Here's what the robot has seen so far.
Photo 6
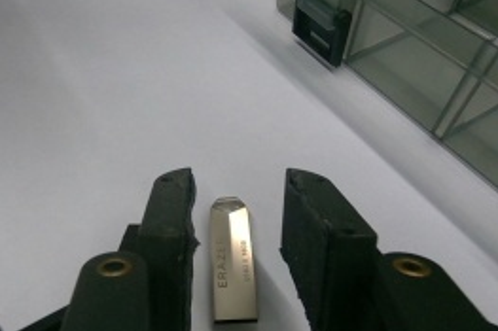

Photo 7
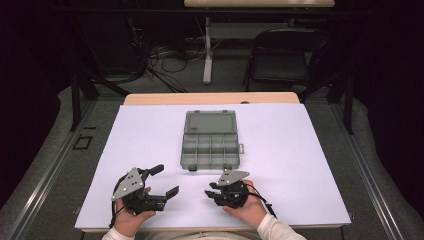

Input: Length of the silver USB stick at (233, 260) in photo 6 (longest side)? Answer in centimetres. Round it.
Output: 4
